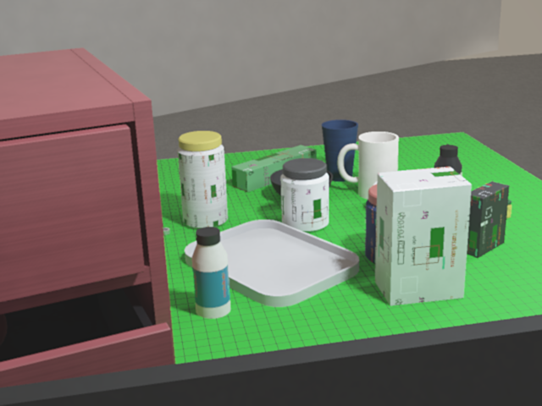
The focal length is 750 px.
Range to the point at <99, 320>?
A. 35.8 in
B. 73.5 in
A
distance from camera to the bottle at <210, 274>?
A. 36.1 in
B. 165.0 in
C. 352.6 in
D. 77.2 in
A
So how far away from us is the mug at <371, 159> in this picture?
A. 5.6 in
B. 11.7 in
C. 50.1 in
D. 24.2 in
C
